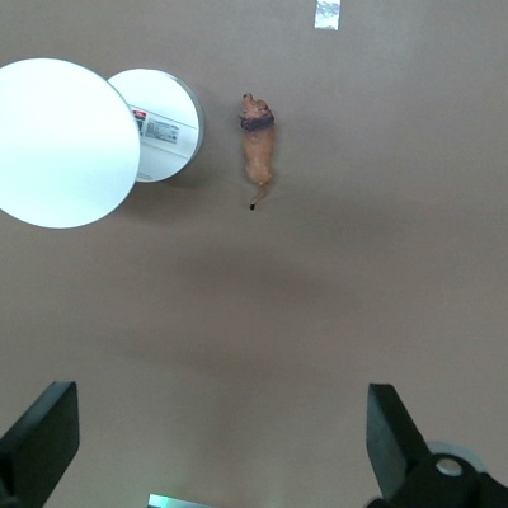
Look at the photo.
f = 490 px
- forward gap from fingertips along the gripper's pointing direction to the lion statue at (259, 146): 35.2 cm
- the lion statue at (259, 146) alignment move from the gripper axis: right: 1.4 cm, up: 9.5 cm
